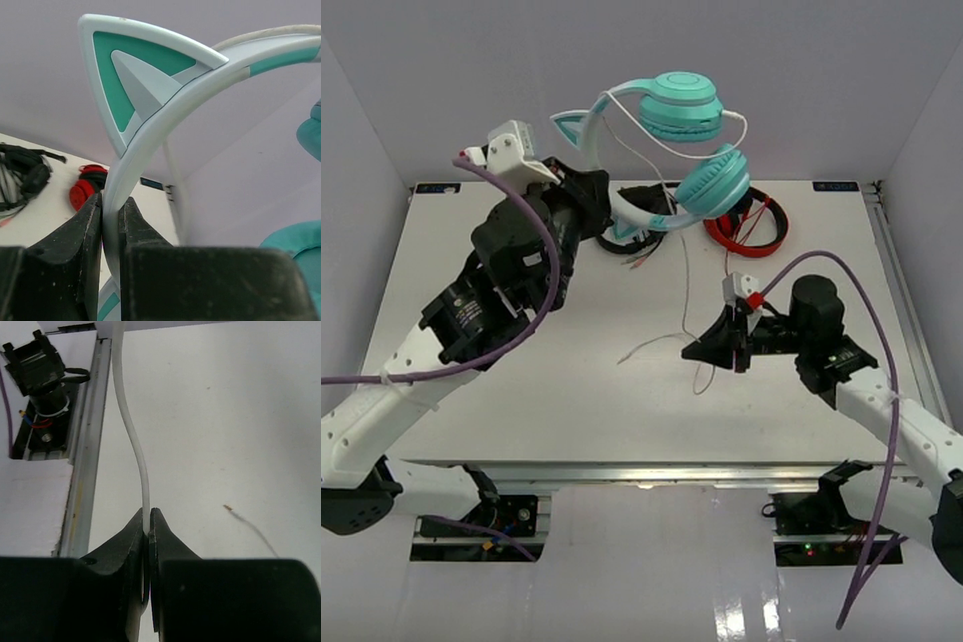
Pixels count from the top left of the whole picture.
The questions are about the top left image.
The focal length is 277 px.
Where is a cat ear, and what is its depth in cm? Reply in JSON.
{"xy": [128, 77], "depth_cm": 10.4}
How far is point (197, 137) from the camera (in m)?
0.853
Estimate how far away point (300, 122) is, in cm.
73.1
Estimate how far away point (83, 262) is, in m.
0.080
